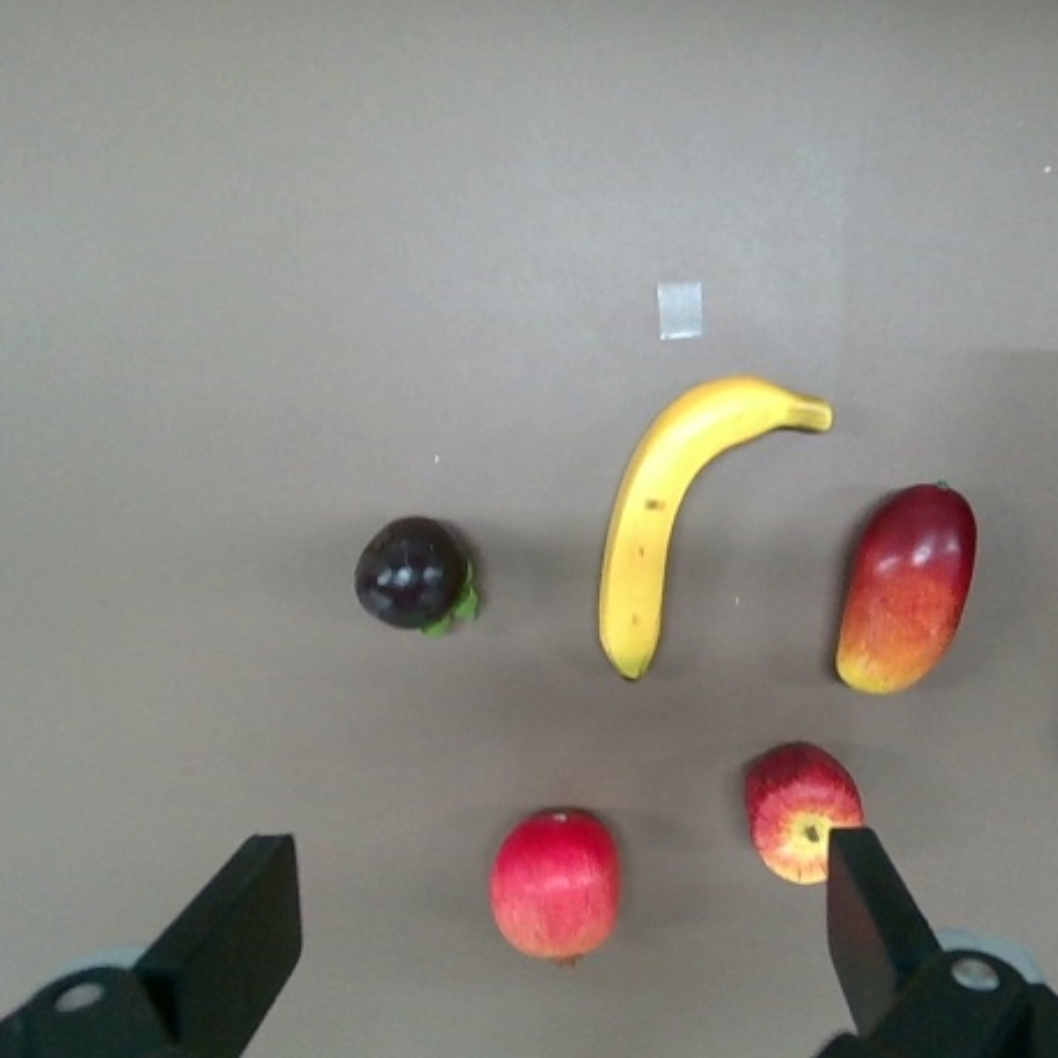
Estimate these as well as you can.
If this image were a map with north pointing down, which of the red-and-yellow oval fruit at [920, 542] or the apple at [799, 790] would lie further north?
the apple
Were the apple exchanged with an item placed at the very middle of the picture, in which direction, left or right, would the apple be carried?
left
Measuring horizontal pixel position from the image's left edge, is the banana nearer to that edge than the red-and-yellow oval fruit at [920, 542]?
yes
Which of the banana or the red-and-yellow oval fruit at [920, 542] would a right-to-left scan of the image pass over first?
the red-and-yellow oval fruit
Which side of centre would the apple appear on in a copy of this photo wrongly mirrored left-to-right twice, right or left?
right
